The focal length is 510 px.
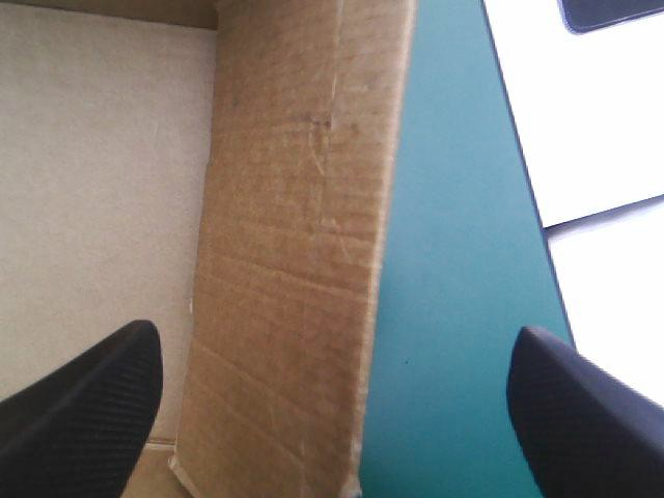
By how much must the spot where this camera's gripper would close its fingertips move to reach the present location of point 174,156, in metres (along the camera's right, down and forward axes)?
(-0.069, -0.062, 0.100)

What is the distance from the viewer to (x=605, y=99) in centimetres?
24.3

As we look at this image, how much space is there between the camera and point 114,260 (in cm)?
22.1

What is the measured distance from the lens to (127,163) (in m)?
0.221

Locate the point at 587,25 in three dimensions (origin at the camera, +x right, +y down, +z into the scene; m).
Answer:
(0.120, -0.093, 0.242)

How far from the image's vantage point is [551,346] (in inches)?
4.20

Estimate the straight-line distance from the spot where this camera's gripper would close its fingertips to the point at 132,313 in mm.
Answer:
131

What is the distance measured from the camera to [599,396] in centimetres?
8.8

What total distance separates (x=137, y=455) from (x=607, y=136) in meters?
0.235

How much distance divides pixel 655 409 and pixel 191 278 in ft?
0.588

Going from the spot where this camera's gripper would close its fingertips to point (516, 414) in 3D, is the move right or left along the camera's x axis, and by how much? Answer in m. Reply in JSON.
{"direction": "right", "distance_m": 0.041}

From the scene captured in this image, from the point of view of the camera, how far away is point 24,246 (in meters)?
0.219

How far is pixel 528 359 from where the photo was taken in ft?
0.365

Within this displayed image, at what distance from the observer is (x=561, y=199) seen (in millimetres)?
241

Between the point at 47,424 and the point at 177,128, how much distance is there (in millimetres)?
165

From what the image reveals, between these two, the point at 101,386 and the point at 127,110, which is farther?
the point at 127,110

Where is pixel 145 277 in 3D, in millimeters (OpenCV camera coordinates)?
(-80, 23, 222)

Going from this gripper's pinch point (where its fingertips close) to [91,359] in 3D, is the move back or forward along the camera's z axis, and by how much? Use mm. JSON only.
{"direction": "back", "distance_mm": 25}

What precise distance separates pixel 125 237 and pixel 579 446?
0.188 m

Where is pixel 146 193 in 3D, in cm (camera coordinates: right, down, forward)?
(-7.9, -1.4, 22.2)

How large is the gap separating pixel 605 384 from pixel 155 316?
18.0 centimetres

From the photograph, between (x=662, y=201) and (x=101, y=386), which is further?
(x=662, y=201)

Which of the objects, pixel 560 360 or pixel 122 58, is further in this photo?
pixel 122 58

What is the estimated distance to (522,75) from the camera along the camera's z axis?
9.45 inches

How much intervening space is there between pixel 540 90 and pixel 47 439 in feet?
0.772
